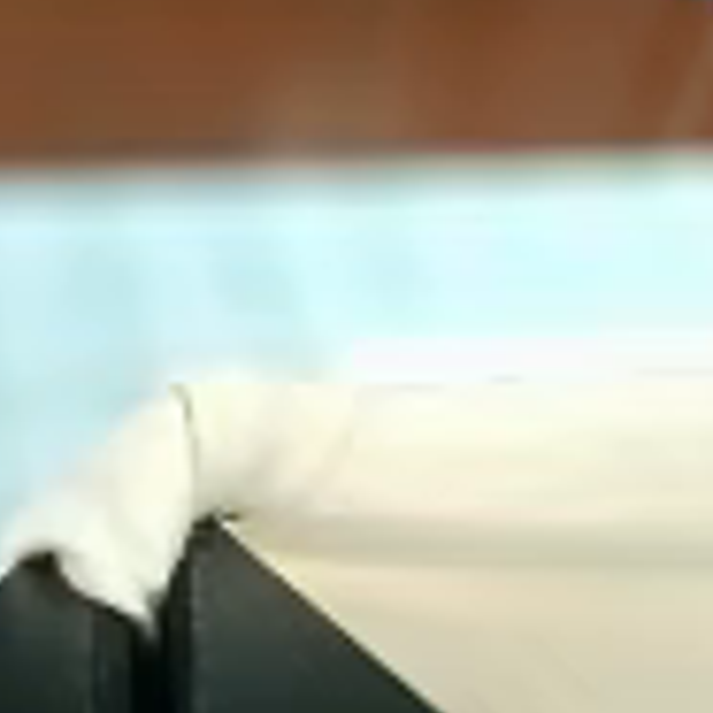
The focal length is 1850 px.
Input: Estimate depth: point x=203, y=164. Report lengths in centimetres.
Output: The camera is 100.9 cm from point x=203, y=164.
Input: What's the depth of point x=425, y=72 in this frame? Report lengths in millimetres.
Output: About 1098 mm from the camera.
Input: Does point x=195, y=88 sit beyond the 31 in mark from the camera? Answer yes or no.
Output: Yes
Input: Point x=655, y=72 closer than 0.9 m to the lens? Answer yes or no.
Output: No
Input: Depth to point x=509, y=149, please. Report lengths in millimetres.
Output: Roughly 1059 mm from the viewpoint.
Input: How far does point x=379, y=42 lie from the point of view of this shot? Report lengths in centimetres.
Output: Looks like 111.4 cm.
